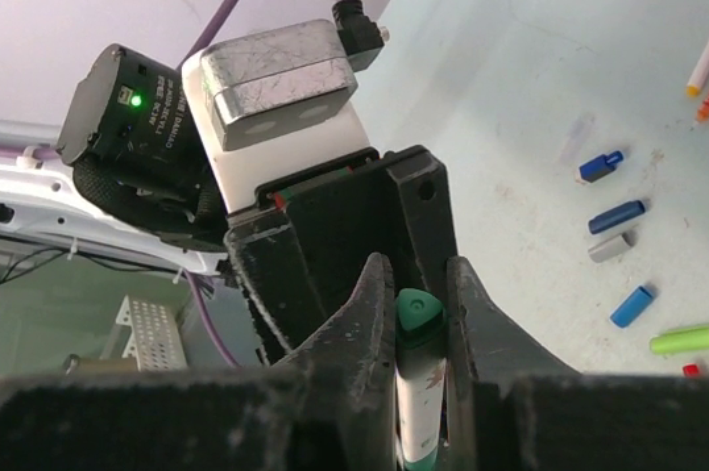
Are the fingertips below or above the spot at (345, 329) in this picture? Above.
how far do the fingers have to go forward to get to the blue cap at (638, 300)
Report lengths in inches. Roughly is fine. Roughly 4 in.
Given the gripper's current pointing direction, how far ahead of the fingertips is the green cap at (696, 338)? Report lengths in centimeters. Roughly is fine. Roughly 7 cm.
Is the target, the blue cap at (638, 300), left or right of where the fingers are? Right.
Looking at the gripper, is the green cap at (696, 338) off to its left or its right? Right.
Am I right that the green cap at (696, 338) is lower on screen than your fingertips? Yes.
